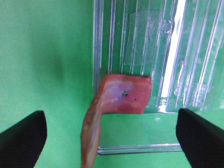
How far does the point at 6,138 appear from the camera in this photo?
0.268ft

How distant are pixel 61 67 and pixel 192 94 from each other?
14.2cm

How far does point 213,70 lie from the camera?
0.605 ft

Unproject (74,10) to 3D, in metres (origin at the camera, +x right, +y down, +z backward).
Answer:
(-0.031, -0.056, -0.148)

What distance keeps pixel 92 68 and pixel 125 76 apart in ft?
0.109

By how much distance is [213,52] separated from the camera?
0.583 feet

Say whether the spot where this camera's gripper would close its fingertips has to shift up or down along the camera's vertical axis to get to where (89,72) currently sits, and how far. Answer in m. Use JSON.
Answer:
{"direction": "up", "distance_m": 0.035}

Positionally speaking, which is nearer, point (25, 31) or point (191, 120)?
point (191, 120)

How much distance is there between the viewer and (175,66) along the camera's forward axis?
177mm

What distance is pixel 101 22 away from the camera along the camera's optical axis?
15.4 cm

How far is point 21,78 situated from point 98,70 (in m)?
0.071

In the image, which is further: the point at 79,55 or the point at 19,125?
the point at 79,55

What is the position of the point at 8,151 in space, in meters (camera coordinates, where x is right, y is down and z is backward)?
(-0.046, 0.034, -0.078)

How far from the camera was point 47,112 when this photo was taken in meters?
0.177

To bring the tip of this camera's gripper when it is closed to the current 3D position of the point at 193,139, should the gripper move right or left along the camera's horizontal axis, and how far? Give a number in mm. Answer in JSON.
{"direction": "right", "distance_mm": 47}

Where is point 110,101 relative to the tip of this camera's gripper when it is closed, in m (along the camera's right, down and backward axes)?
(-0.001, -0.006, -0.055)

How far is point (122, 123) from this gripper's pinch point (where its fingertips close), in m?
0.059

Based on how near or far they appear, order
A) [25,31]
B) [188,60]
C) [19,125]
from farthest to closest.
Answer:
[188,60] → [25,31] → [19,125]

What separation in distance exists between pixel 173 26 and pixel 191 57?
0.038m

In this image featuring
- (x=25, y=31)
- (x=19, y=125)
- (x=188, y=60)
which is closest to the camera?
(x=19, y=125)

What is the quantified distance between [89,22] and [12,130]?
10.3cm

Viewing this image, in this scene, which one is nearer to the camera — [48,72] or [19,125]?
[19,125]

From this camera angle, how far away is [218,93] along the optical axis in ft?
0.643

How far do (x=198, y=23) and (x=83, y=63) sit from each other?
0.376ft

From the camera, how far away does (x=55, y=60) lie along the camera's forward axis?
0.160m

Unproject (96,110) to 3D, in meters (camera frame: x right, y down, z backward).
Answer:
(-0.009, 0.020, -0.101)

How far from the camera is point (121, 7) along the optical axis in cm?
15.2
